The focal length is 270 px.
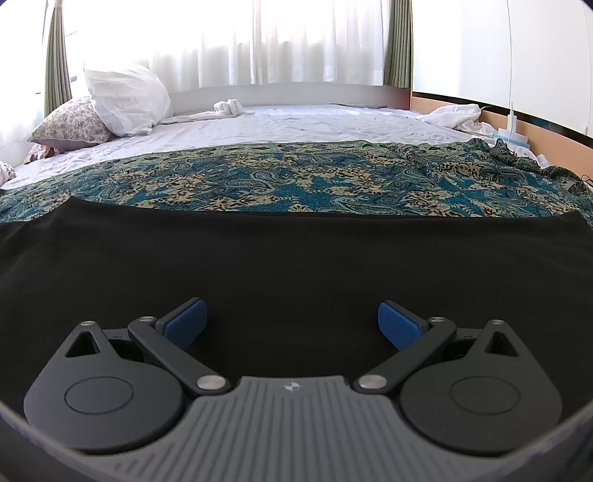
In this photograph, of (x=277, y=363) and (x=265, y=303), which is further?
(x=265, y=303)

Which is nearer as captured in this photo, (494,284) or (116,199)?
(494,284)

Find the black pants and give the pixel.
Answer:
(297, 256)

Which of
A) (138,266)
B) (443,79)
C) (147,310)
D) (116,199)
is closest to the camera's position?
(147,310)

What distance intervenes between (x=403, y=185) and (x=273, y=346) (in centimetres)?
28.4

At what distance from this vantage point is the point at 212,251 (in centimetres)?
18.0

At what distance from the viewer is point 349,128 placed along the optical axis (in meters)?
0.706

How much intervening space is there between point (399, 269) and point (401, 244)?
0.037m

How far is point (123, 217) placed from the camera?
232mm

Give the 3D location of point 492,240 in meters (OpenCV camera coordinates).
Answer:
(0.182, 0.004, 0.205)

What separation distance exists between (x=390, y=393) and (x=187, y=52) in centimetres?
174.1

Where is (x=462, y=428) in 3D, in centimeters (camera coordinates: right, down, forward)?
(3.3, 3.7, 3.6)

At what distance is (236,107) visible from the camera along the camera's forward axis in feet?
3.678

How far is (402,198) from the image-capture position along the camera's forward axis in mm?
295

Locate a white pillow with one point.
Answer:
[126,98]

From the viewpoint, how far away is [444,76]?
105.4 centimetres

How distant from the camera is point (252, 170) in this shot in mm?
386

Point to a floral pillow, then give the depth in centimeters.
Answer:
(70, 122), 76.7 centimeters

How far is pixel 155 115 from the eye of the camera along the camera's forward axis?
3.302 ft

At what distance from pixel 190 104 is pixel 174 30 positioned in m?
0.493
